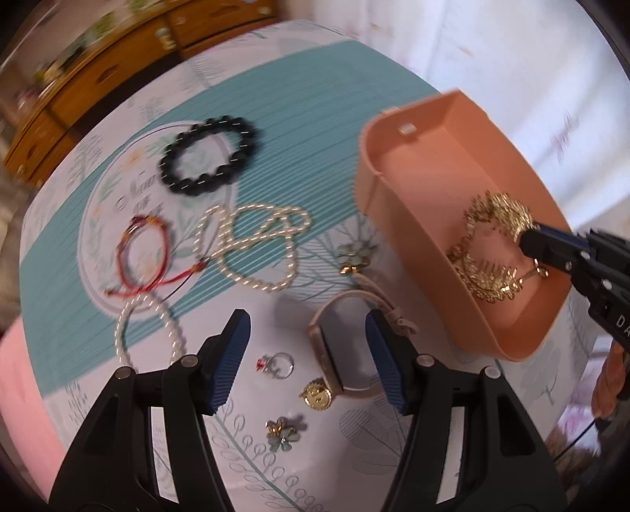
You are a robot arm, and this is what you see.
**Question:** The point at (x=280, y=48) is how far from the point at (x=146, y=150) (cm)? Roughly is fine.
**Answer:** 19 centimeters

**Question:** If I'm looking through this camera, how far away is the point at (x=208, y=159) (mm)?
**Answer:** 165 millimeters

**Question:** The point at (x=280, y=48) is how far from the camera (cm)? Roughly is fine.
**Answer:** 21 centimeters

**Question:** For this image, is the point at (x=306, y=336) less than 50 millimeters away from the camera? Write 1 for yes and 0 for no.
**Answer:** 0

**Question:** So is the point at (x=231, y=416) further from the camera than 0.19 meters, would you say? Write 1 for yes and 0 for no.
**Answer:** 0

